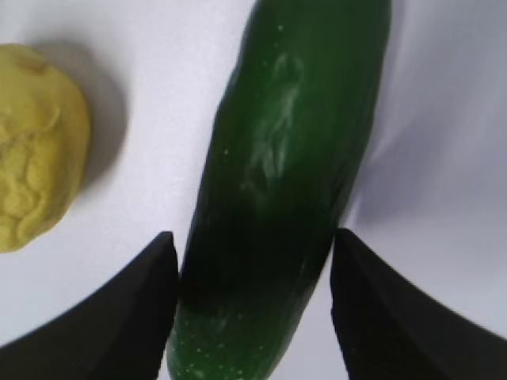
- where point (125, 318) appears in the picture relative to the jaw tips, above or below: below
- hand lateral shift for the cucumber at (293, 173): right 1.0 cm
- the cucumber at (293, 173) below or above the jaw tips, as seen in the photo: above
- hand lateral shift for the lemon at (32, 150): left 6.2 cm
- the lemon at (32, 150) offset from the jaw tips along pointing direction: 0.6 cm
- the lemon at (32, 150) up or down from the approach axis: up
